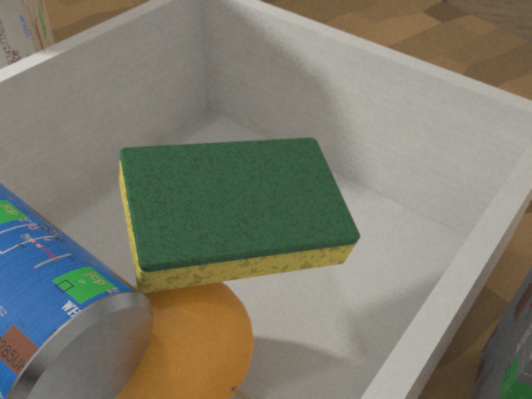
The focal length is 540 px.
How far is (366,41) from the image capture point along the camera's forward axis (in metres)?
0.376

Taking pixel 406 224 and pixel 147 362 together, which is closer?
pixel 147 362

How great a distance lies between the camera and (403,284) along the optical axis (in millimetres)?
373

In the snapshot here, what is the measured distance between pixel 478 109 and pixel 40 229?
0.265 meters

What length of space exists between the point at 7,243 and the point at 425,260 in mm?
281

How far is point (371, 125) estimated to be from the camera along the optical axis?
402mm

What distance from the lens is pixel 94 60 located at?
1.243 ft

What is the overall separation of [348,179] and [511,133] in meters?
0.142

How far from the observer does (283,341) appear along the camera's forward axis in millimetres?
339

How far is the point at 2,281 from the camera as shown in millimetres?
199

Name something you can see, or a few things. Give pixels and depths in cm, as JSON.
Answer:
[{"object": "sponge", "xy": [231, 211], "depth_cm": 27.1}]

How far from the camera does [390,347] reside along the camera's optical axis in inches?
13.29

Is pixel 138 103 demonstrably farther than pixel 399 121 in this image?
Yes

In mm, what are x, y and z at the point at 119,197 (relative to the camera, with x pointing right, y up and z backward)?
(-116, 2, -426)

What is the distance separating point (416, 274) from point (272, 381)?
0.427ft

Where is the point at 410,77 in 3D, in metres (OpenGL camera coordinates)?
(0.096, 0.081, -0.358)

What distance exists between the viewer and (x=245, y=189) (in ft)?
0.926

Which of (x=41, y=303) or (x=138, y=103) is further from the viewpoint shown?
(x=138, y=103)
